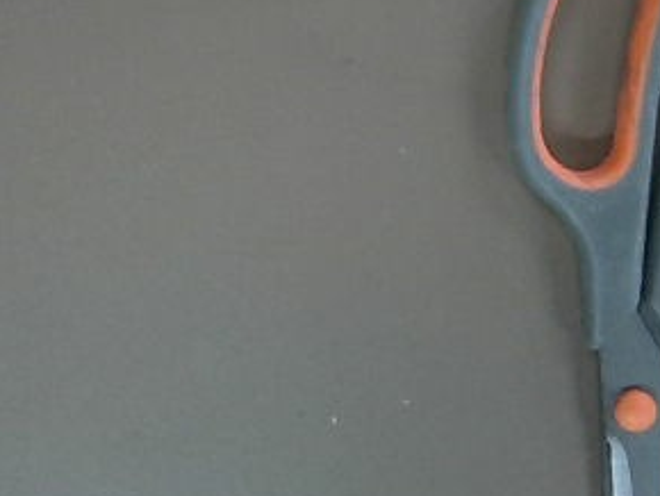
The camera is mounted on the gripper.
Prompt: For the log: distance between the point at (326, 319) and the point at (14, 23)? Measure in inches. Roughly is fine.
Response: The point at (326, 319) and the point at (14, 23) sit about 4 inches from each other.

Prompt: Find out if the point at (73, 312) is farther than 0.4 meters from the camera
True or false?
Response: false

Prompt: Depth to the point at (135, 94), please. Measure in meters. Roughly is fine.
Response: From the viewpoint of this photo, the point at (135, 94) is 0.23 meters away.

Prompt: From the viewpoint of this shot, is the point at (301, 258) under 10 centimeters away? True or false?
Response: false

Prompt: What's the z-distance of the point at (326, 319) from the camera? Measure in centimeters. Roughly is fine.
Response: The depth of the point at (326, 319) is 25 centimeters.

